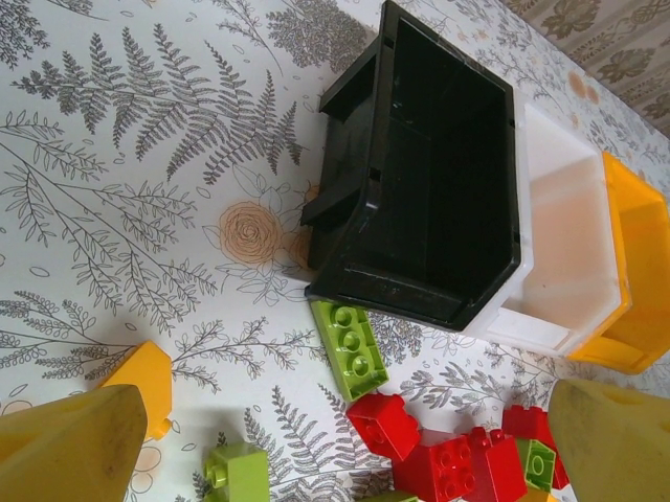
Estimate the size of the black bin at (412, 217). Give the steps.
Real span ≈ 18.1 cm
Edges: (398, 314), (444, 41)
Span in pixels = √((444 - 398)² + (314 - 41)²) = 277 px
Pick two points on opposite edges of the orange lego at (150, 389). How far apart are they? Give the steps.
Real span ≈ 2.9 cm
Edges: (125, 360), (170, 411)
Span in pixels = √((170 - 125)² + (411 - 360)²) = 68 px
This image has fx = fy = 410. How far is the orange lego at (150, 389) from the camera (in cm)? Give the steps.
Depth = focal length × real span / span in pixels = 410 × 2.9 / 68 = 17.5 cm
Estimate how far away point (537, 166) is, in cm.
37.5
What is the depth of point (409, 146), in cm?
33.9
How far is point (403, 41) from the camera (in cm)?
26.4
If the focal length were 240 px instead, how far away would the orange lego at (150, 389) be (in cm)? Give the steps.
Depth = focal length × real span / span in pixels = 240 × 2.9 / 68 = 10.2 cm
